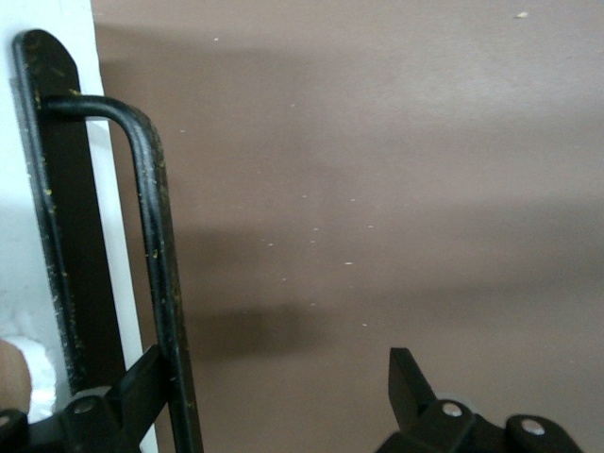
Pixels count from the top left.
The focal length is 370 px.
The panel seen at (x=19, y=189) is how far from the handle bar seen at (x=155, y=236)?
(A) 3.8 centimeters
(B) 5.8 centimeters
(C) 1.6 centimeters
(D) 2.5 centimeters
Answer:
(B) 5.8 centimeters
Could you work out the distance between the spot at (x=140, y=129) and the spot at (x=393, y=189)?
(A) 19.3 centimeters
(B) 27.8 centimeters
Answer:
(A) 19.3 centimeters
In three-dimensional space, how far apart are the spot at (x=373, y=74) and the spot at (x=445, y=429)?
(A) 35.2 centimeters
(B) 23.6 centimeters
(C) 78.8 centimeters
(D) 52.7 centimeters
Answer:
(B) 23.6 centimeters
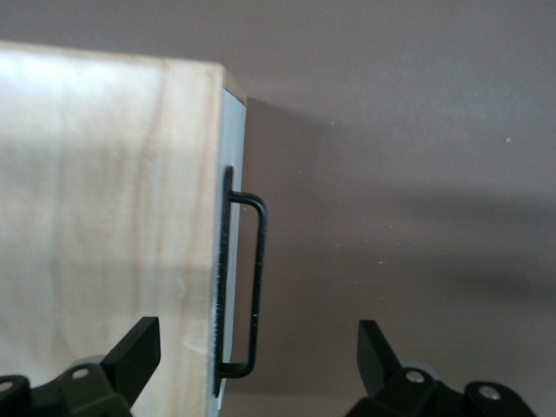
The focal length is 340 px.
The handle seen at (x=254, y=325) is how far from the spot at (x=512, y=161)?
(A) 53.6 centimeters
(B) 37.3 centimeters
(C) 110.4 centimeters
(D) 76.9 centimeters
Answer:
(B) 37.3 centimeters
Could you work out the distance between the spot at (x=65, y=354) and the spot at (x=493, y=297)?
(A) 49.8 centimeters
(B) 76.8 centimeters
Answer:
(A) 49.8 centimeters
In three-dimensional space, how far apart are the spot at (x=48, y=251) and the spot at (x=169, y=135)?
(A) 22.7 centimeters
(B) 11.1 centimeters
Answer:
(B) 11.1 centimeters
